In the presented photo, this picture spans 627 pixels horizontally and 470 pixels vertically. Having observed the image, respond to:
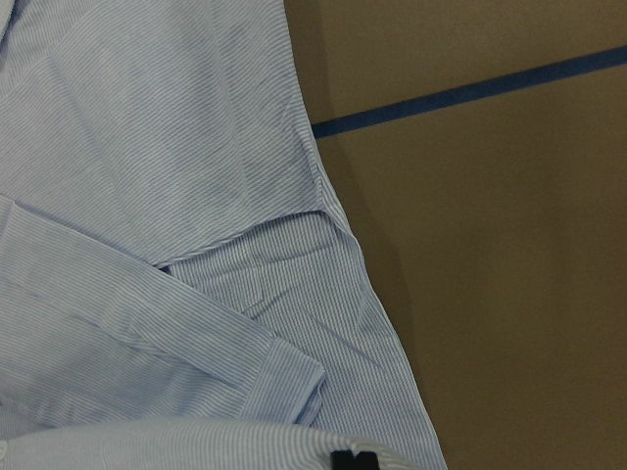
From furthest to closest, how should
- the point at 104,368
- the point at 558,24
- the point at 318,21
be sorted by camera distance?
the point at 104,368
the point at 318,21
the point at 558,24

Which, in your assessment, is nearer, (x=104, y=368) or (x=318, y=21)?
(x=318, y=21)

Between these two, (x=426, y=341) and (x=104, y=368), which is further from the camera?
(x=104, y=368)

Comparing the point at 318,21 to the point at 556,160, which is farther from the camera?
the point at 318,21

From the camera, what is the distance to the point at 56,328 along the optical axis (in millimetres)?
356

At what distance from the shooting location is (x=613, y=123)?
0.846ft

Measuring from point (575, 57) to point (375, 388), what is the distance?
0.23 m

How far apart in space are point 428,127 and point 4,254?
0.34m

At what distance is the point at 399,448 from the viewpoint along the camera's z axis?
0.30 metres

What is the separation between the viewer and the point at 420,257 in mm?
289

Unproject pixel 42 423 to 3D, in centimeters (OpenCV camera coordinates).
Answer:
(-22.3, 15.6, 36.9)

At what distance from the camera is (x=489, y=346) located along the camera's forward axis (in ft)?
0.93

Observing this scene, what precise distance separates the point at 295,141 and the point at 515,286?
0.539 ft

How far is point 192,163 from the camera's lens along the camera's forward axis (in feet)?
1.05

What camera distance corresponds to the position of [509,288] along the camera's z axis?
0.910 ft

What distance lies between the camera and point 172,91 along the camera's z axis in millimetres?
319

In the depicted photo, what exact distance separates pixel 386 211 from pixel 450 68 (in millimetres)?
95

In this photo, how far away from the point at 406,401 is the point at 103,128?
0.948ft

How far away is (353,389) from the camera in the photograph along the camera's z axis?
30.2cm

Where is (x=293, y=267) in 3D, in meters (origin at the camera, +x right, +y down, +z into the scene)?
(-0.015, 0.023, 0.308)

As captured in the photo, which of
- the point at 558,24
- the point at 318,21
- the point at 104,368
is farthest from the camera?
the point at 104,368

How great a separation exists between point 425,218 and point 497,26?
12.2 centimetres

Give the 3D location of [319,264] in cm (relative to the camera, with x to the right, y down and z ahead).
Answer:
(0.3, 2.1, 30.3)
